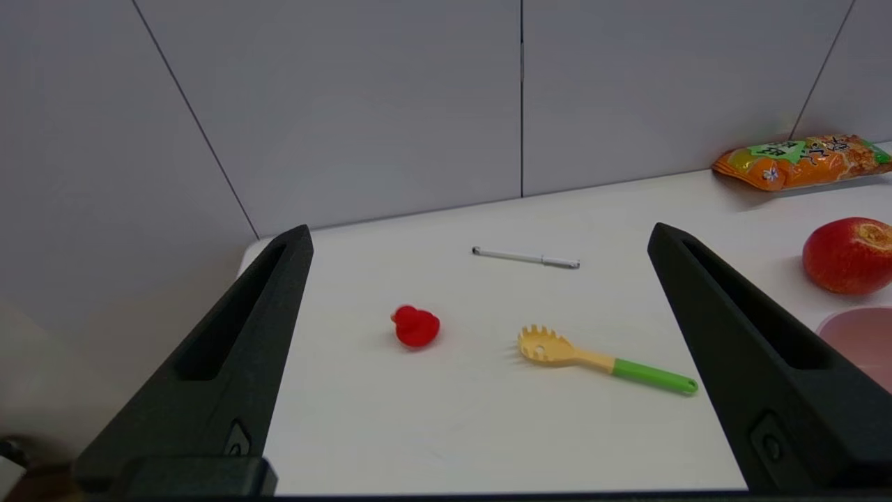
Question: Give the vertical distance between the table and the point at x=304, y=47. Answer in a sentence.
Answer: The point at x=304, y=47 is 26.0 cm above the table.

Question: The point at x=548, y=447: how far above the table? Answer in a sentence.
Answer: The point at x=548, y=447 is 0.0 cm above the table.

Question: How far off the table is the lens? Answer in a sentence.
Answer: The lens's height over the table is 41.1 cm.

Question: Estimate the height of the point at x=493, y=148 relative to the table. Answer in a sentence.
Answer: Relative to the table, the height of the point at x=493, y=148 is 9.2 cm.

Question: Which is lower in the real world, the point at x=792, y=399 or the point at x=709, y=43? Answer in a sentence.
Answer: Of the point at x=792, y=399 and the point at x=709, y=43, the point at x=709, y=43 is lower.

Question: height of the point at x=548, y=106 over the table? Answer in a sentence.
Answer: The point at x=548, y=106 is 14.0 cm above the table.

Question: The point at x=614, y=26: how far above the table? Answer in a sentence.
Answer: Relative to the table, the height of the point at x=614, y=26 is 23.0 cm.

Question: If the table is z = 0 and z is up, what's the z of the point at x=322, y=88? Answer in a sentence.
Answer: Relative to the table, the height of the point at x=322, y=88 is 21.0 cm.

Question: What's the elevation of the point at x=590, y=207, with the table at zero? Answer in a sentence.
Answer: Relative to the table, the height of the point at x=590, y=207 is 0.0 cm.

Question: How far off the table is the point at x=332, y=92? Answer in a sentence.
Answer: Relative to the table, the height of the point at x=332, y=92 is 20.4 cm.

